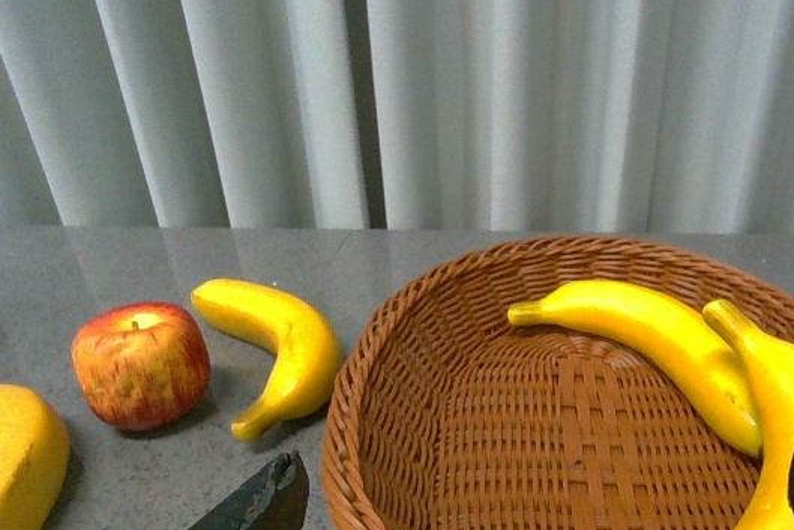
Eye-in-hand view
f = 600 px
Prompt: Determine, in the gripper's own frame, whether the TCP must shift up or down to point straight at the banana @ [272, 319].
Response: down

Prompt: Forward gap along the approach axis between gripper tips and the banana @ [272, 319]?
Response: 267 millimetres

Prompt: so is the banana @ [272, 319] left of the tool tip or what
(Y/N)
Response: Y

